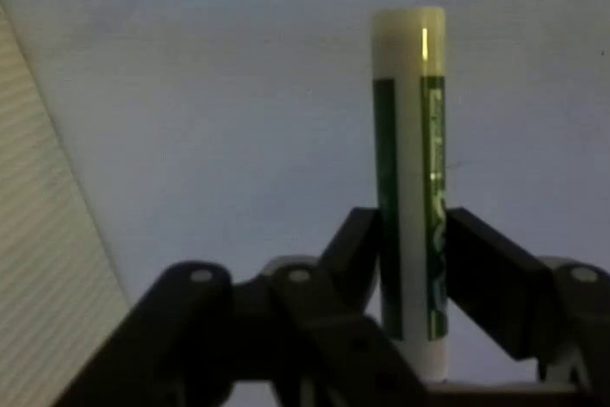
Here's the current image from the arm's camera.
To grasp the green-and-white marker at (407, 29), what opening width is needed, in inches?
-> 0.6 in
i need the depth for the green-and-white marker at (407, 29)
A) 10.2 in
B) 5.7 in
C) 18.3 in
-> B
